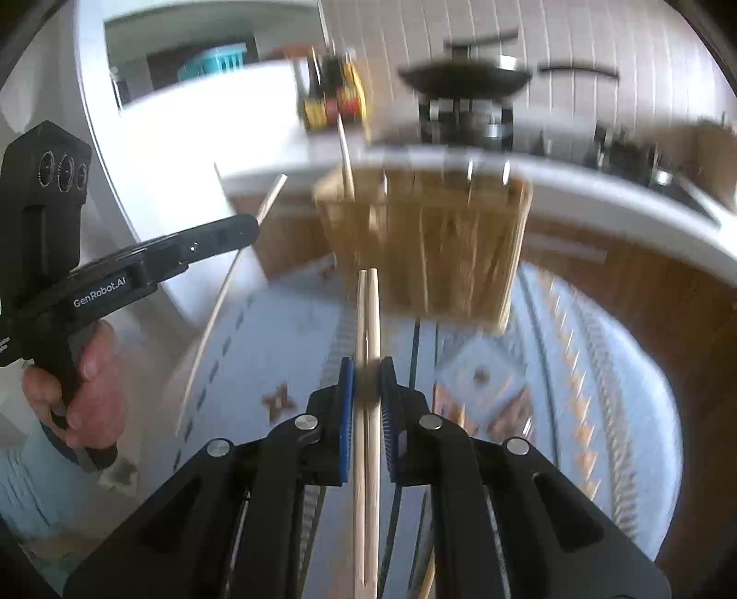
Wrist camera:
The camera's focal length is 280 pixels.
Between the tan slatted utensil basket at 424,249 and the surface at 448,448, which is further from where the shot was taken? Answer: Looks like the tan slatted utensil basket at 424,249.
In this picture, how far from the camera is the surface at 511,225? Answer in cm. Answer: 17.8 cm.
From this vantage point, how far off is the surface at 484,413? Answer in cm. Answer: Roughly 20.1 cm from the viewpoint.
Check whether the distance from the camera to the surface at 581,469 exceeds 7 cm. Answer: Yes.
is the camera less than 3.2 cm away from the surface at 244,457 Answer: No.
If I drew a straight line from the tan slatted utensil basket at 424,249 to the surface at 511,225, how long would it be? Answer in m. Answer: It comes to 0.075 m.
